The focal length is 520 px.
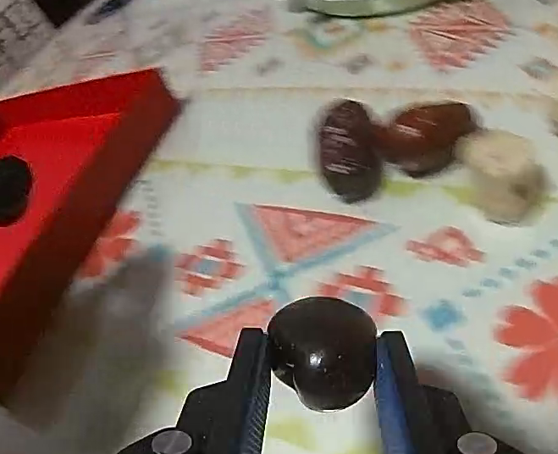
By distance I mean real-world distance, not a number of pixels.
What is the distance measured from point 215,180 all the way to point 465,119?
0.137 metres

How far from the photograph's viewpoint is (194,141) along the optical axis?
1.041 ft

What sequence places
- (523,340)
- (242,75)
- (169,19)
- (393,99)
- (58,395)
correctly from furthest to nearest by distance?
(169,19) > (242,75) > (393,99) > (58,395) > (523,340)

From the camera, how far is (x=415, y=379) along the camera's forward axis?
0.093 meters

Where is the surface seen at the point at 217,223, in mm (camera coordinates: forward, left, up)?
(260, 31, 2)

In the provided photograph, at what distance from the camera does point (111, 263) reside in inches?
10.70

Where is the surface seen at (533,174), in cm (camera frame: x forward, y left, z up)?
(18.6, -10.0, 2.0)

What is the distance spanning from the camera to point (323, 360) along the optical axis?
4.29 inches

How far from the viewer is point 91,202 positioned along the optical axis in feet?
0.938

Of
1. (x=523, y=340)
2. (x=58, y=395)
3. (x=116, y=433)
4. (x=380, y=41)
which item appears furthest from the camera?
(x=380, y=41)

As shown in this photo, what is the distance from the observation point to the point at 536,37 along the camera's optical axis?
268 millimetres

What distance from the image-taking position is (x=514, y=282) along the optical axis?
0.591 feet

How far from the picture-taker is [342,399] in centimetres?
11.0

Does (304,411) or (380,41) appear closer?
(304,411)

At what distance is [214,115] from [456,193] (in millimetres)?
173

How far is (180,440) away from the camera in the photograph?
7.8 cm

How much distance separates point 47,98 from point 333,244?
0.986ft

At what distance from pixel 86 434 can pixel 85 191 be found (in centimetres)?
13.6

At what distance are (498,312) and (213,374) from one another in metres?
0.113

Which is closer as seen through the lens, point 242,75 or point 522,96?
point 522,96

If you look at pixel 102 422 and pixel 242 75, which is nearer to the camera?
pixel 102 422

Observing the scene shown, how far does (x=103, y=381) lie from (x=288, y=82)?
210mm

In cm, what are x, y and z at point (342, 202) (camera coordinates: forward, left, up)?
(23.9, -2.9, 1.1)
